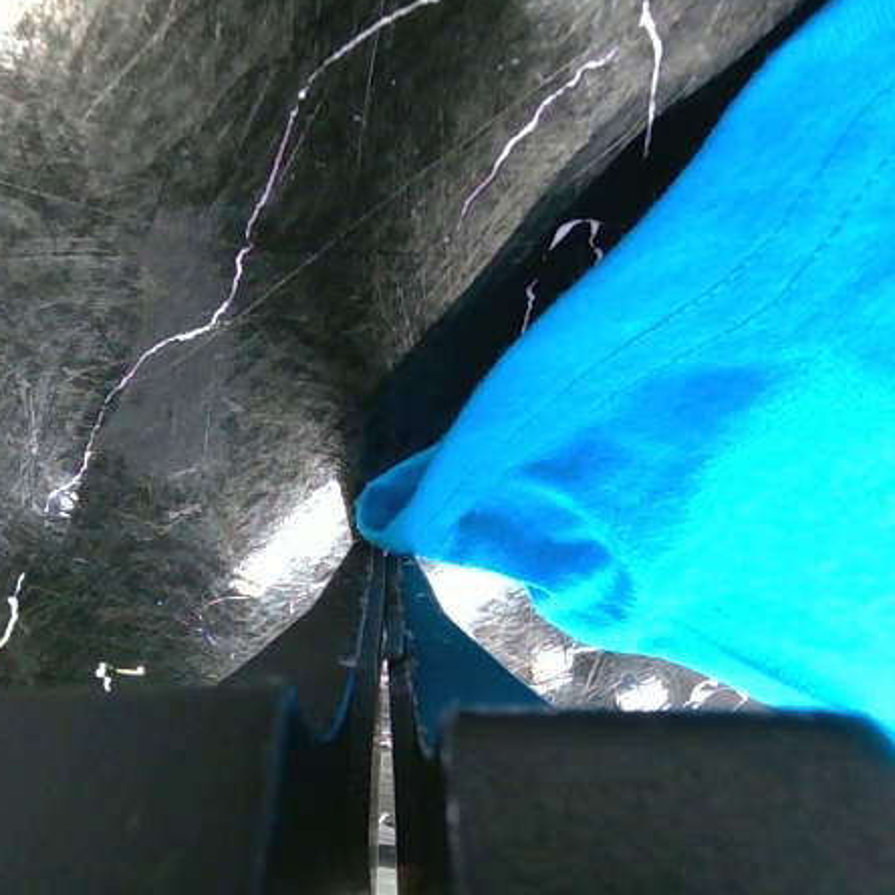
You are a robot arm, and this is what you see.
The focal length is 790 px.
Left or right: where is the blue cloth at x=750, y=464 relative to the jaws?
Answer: Right.
